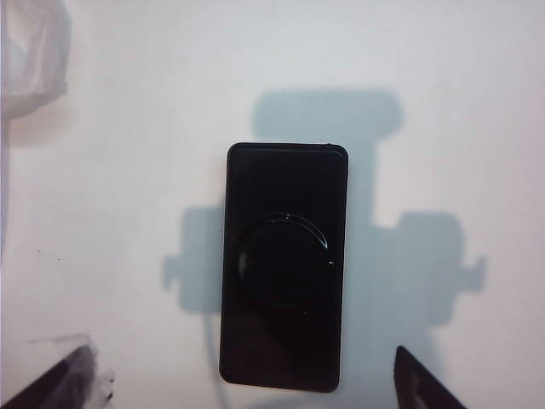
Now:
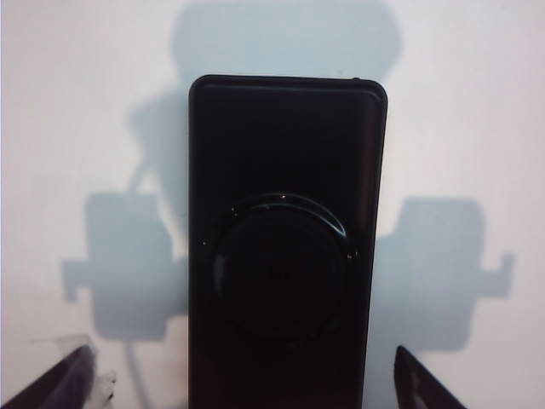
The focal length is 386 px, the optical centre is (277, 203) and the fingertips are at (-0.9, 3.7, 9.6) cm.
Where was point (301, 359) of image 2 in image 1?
[295, 326]
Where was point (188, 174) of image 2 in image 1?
[225, 202]
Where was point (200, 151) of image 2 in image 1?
[233, 187]
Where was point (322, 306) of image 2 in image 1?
[309, 288]
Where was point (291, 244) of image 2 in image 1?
[289, 245]
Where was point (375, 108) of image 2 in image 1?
[339, 162]
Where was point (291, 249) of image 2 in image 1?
[289, 249]
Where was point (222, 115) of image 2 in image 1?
[247, 166]
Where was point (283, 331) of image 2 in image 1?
[283, 304]
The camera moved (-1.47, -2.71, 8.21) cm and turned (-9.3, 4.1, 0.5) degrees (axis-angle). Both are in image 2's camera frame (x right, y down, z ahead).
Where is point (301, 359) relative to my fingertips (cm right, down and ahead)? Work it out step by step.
Match in image 1: (295, 326)
Lens distortion: small
Without the rotation = (295, 326) rotated by (9.3, -4.1, -0.5) degrees = (268, 260)
Shift in y = 260 - 359 = -99 px
Pixels from centre = 260 - 203 = 57 px
Depth = (focal length · move down - pixels from centre · move ahead) / shift = (386 · (-2.71) - 57 · 8.21) / (-99) = (-1046.06 - 467.97) / (-99) = -1514.03 / (-99) = 15.3 cm
Right of the camera = (x - centre x) · depth / focal length = (301 - 277) · 15.3 / 386 = 1.0 cm
Down from the camera = (y - centre y) · depth / focal length = (359 - 203) · 15.3 / 386 = 6.2 cm
Offset = (right, down, depth) - fingertips = (1.0, 6.2, 15.3) - (-0.9, 3.7, 9.6) = (1.9, 2.5, 5.7) cm
Between the fingers? no
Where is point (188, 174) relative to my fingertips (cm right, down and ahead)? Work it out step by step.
Match in image 1: (225, 202)
Lens distortion: small
Without the rotation = (225, 202) rotated by (9.3, -4.1, -0.5) degrees = (195, 139)
Shift in y = 139 - 174 = -35 px
Pixels from centre = 139 - 203 = -64 px
Depth = (focal length · move down - pixels from centre · move ahead) / shift = (386 · (-2.71) - (-64) · 8.21) / (-35) = (-1046.06 - (-525.44)) / (-35) = -520.62 / (-35) = 14.9 cm
Right of the camera = (x - centre x) · depth / focal length = (188 - 277) · 14.9 / 386 = -3.4 cm
Down from the camera = (y - centre y) · depth / focal length = (174 - 203) · 14.9 / 386 = -1.1 cm
Offset = (right, down, depth) - fingertips = (-3.4, -1.1, 14.9) - (-0.9, 3.7, 9.6) = (-2.5, -4.8, 5.3) cm
Between the fingers? no
